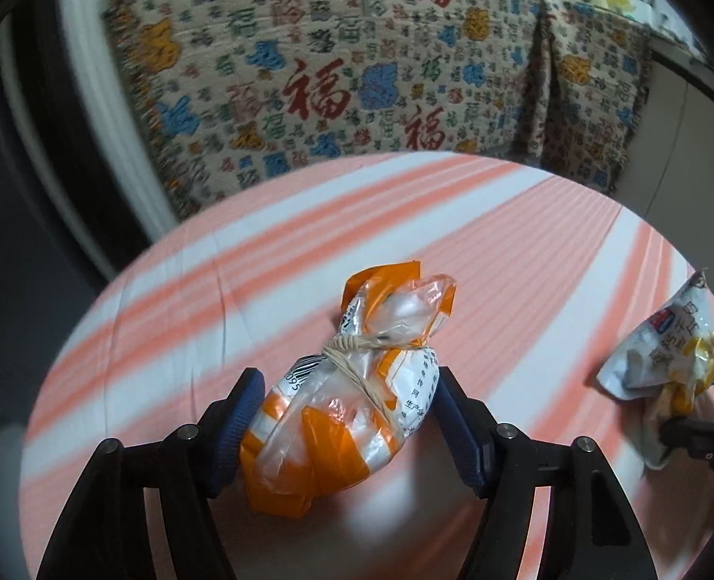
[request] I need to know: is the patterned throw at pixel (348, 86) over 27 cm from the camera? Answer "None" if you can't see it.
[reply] yep
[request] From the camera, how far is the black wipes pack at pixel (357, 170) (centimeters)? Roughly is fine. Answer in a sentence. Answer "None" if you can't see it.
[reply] None
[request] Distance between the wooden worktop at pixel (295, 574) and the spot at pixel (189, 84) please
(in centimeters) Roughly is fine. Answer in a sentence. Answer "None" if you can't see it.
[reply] None
